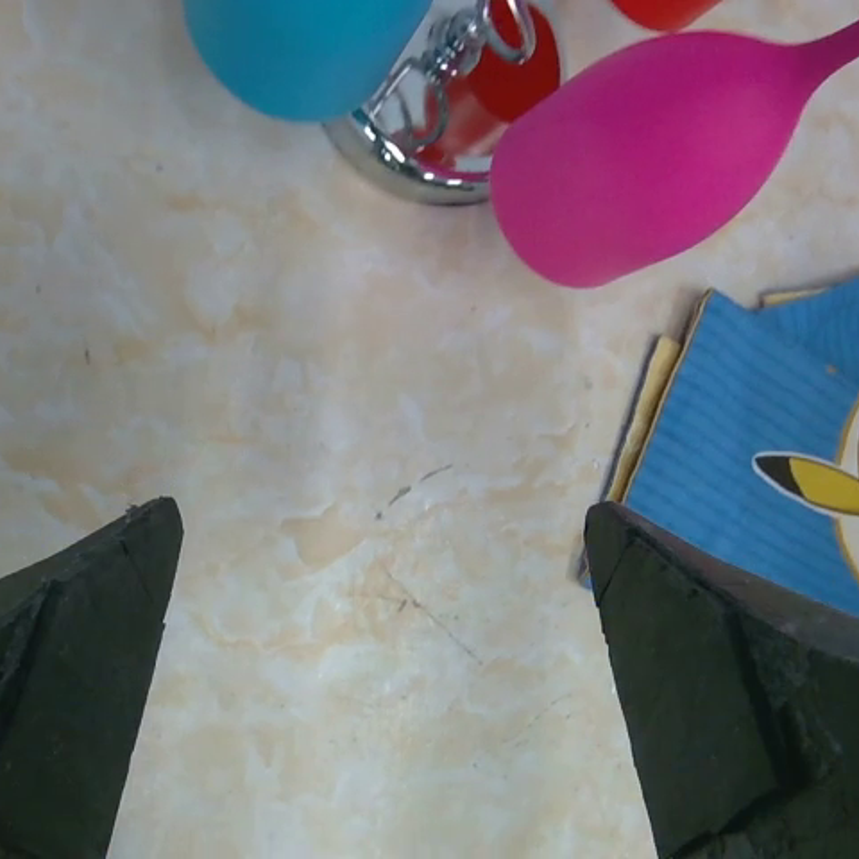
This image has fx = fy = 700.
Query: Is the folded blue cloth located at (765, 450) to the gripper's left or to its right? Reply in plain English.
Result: right
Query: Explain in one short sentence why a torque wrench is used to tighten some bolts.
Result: It lets you tighten a bolt to a set torque, so it is neither too loose nor overtightened.
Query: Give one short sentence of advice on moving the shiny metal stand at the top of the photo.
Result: Hold it steady by its metal frame and keep it upright so that it doesn't tip over.
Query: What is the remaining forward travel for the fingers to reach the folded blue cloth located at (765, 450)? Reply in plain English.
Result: Approximately 0.190 meters.
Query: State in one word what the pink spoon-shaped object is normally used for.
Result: Cooking
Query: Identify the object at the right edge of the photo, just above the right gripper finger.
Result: Folded blue cloth with cartoon print
